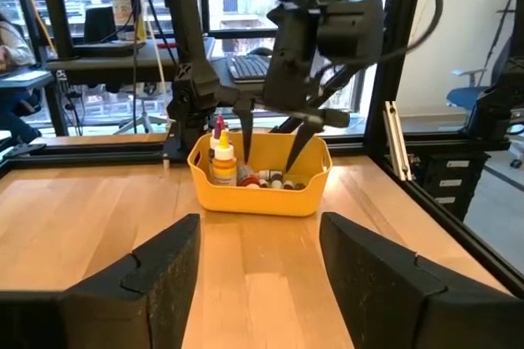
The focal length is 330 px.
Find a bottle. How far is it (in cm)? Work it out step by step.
Pixel: (225, 163)
Edge pixels: (224, 131), (224, 185)
Size in pixels = 185 - 131 = 54 px
Physical size ≈ 7.9 cm
Distance = focal length × physical size / size in pixels = 330 × 7.9 / 54 = 48.3 cm
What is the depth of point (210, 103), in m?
0.561
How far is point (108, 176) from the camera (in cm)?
60.0
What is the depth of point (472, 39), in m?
2.833
